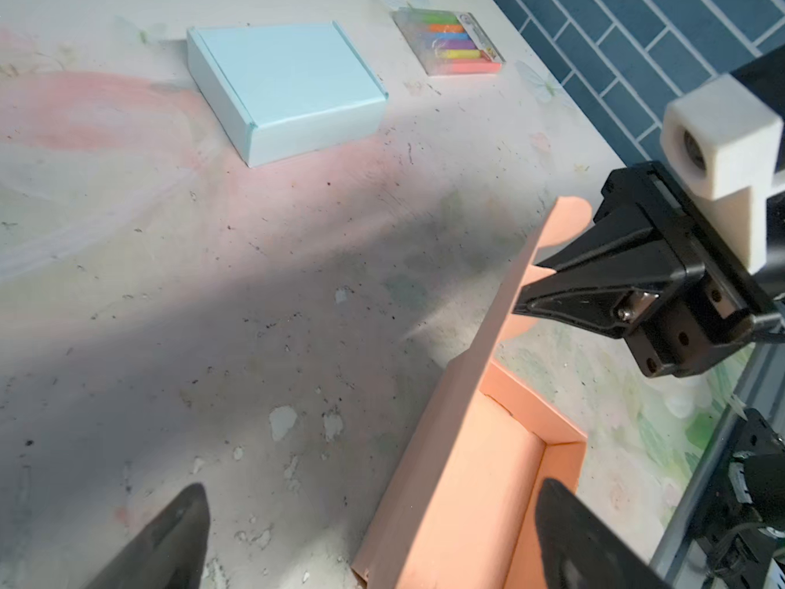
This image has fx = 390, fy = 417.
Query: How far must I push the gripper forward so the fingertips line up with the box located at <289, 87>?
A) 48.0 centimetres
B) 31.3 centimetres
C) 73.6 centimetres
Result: B)
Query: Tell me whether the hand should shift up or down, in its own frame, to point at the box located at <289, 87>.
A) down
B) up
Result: B)
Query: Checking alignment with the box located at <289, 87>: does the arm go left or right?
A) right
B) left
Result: B)
